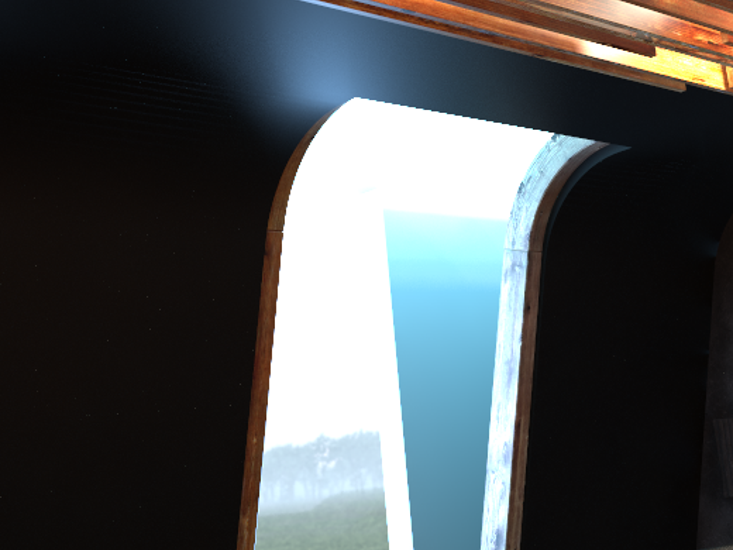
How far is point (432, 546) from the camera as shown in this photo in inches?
281

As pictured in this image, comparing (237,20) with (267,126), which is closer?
(237,20)

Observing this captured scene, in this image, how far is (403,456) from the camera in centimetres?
714

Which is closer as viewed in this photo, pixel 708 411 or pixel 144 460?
pixel 144 460

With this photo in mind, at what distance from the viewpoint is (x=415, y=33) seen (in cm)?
420

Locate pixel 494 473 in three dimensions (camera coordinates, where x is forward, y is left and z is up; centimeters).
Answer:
(648, -66, -101)

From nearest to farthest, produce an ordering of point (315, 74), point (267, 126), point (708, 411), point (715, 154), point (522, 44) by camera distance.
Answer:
point (522, 44) → point (315, 74) → point (267, 126) → point (715, 154) → point (708, 411)

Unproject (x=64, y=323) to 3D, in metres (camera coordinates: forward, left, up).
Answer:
(4.73, 1.11, -0.17)

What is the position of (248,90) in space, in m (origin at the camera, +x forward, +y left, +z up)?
(4.67, 0.44, 0.70)

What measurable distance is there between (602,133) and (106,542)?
2764mm

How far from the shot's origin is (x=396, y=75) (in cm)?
463

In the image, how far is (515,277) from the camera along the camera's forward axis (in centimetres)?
641

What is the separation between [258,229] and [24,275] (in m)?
1.02

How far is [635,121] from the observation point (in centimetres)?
553

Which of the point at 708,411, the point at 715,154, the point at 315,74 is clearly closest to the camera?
the point at 315,74

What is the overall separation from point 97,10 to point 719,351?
4778mm

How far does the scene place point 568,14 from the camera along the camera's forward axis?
12.7ft

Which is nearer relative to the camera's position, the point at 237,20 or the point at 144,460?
the point at 237,20

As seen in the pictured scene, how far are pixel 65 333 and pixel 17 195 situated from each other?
21.7 inches

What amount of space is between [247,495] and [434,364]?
228 centimetres

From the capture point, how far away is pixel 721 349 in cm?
735

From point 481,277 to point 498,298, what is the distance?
0.19 meters

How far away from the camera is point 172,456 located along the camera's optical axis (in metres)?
5.08
